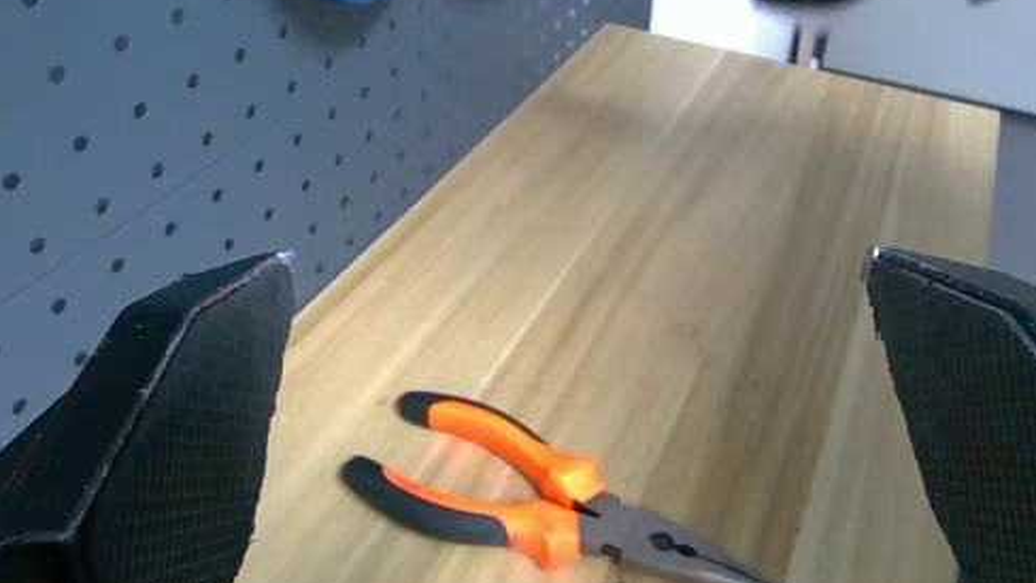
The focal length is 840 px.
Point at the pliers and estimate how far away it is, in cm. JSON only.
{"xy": [556, 528], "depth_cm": 29.2}
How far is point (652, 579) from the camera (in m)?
0.299
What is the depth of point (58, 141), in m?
0.251
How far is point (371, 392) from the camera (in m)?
0.364
